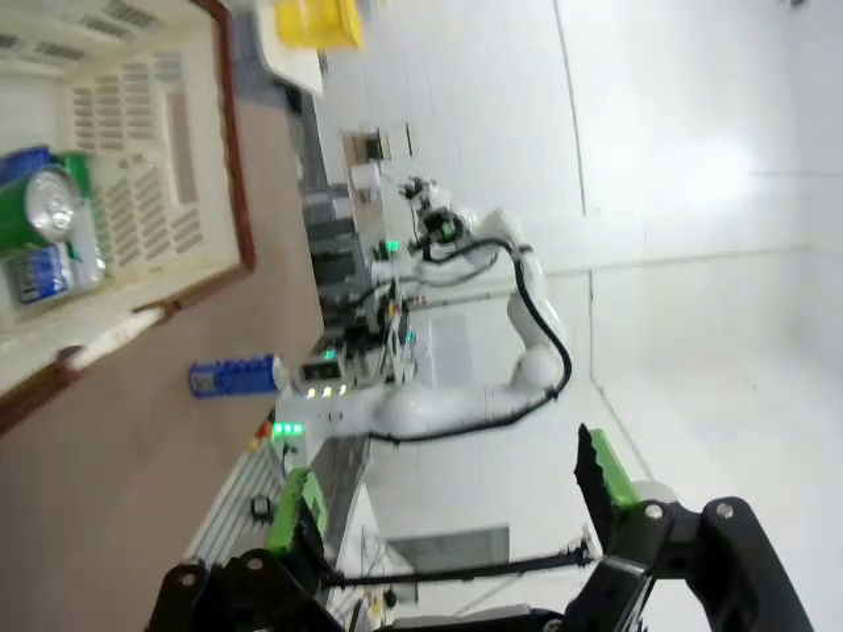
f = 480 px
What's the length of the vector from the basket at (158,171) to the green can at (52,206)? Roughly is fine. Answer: 16 centimetres or so.
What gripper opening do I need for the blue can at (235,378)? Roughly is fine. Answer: Just about 5 centimetres.
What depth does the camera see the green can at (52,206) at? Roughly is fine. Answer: The depth is 23 centimetres.
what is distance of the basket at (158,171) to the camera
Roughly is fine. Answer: 37 centimetres from the camera.
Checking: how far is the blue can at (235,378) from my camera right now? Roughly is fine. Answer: Estimated at 59 centimetres.
